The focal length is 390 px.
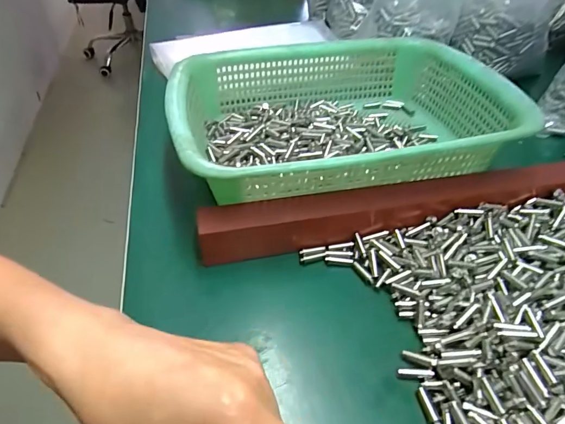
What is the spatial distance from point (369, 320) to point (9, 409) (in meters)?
0.393

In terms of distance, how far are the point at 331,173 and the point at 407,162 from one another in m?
0.062

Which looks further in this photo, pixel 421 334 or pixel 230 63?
pixel 230 63

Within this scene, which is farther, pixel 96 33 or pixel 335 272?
pixel 96 33

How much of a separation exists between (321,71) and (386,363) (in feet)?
1.084

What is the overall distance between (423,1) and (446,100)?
0.552 feet

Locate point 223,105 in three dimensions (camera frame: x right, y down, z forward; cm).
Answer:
(-6.7, -12.0, 43.7)

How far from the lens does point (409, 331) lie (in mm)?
259

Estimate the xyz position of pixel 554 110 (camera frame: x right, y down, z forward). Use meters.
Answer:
(0.316, -0.118, 0.447)

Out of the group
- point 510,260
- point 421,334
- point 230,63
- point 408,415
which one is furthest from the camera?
point 230,63

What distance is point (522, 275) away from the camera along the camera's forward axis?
275 mm

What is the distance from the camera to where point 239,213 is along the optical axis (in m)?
0.282

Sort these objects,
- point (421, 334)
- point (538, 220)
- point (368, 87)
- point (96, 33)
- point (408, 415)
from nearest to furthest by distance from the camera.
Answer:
point (408, 415), point (421, 334), point (538, 220), point (368, 87), point (96, 33)

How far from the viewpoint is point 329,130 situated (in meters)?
0.364

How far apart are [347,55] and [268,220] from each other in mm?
263

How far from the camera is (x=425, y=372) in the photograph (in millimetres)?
234

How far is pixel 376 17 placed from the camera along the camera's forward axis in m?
0.514

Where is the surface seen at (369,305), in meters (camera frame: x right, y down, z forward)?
(0.062, 0.067, 0.276)

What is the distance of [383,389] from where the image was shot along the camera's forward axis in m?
0.232

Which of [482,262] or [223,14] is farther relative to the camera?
[223,14]

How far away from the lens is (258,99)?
450 millimetres

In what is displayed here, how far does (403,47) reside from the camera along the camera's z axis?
438 millimetres
